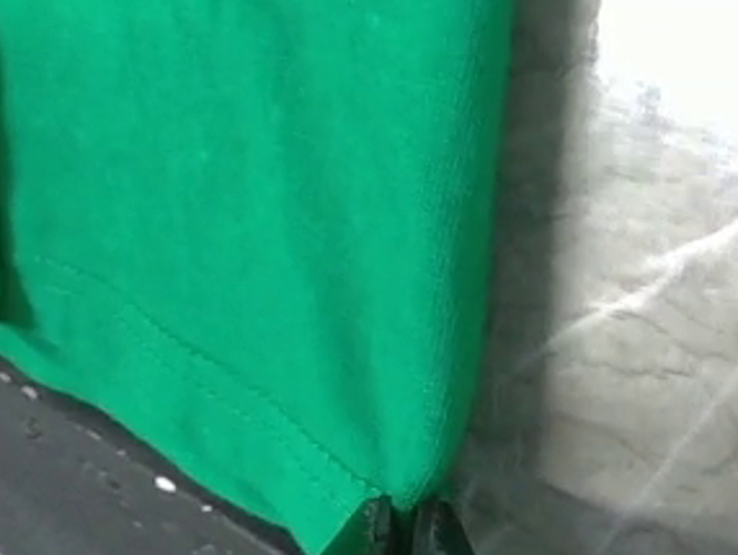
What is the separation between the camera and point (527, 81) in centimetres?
12.4

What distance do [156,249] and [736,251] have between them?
10.6cm

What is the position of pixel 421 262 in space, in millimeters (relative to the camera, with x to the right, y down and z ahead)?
(7, -2, 132)

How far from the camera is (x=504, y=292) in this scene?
0.137 m

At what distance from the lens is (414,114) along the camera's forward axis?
0.127 metres

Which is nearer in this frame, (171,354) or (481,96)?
(481,96)

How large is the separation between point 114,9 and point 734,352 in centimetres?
11.1

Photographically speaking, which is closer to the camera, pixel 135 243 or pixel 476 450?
pixel 476 450

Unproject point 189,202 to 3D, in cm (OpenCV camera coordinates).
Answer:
(-2.9, -1.2, 17.2)

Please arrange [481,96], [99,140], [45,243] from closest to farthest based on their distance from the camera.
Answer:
[481,96], [99,140], [45,243]

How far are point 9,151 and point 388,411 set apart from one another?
10.6 centimetres

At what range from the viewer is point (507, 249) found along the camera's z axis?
0.442ft

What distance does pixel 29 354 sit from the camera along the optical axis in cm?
22.8

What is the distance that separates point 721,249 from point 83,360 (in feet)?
0.465

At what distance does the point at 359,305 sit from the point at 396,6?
41 millimetres

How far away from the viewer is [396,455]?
145 millimetres

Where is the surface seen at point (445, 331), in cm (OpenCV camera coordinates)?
(1.0, 0.7, 13.4)

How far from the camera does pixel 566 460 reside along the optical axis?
5.48 inches

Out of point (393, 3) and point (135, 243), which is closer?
point (393, 3)

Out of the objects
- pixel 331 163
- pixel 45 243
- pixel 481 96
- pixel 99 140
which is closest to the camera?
pixel 481 96

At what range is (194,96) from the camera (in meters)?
0.163

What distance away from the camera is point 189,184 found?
0.171 m
